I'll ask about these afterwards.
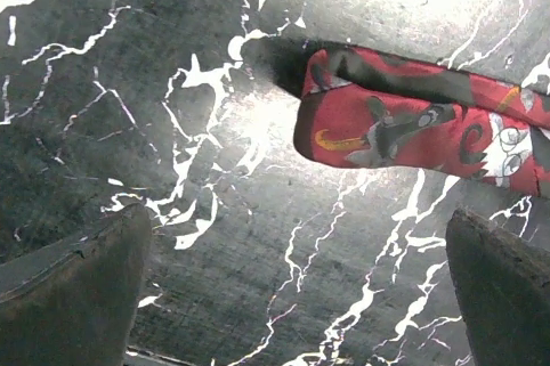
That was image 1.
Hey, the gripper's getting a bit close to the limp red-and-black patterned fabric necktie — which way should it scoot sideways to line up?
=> right
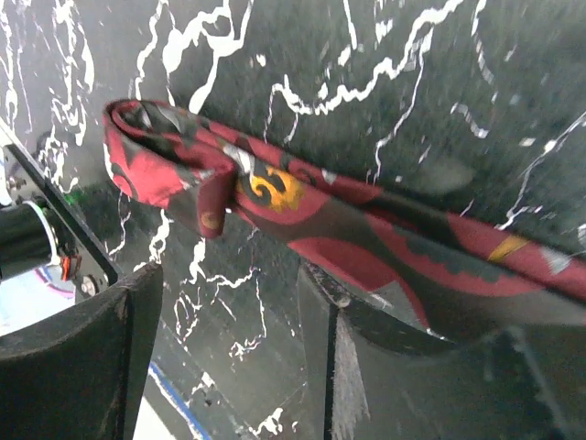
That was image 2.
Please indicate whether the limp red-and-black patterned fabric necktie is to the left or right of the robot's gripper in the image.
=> left
